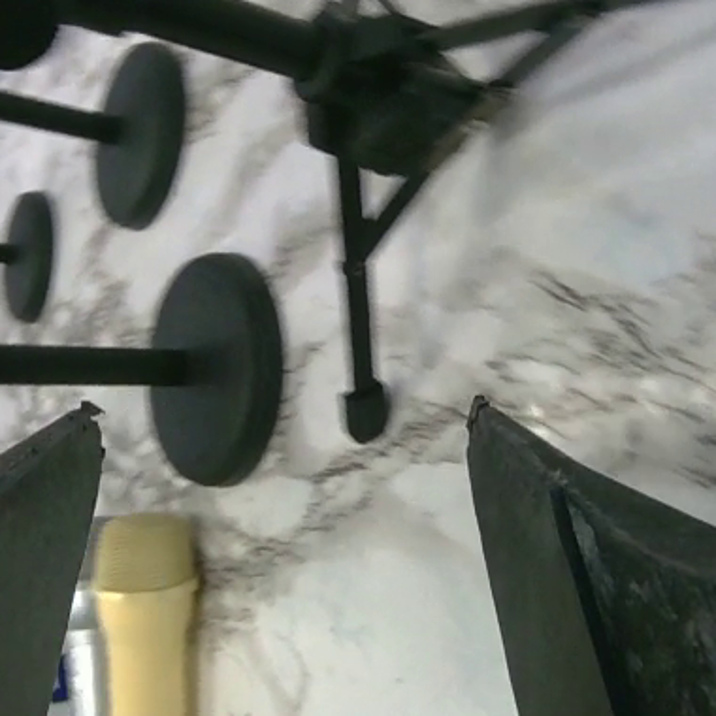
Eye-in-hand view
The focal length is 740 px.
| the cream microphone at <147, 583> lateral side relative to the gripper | left |
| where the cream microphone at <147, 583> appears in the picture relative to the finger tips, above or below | below |
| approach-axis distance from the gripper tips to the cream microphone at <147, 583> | 44 mm |
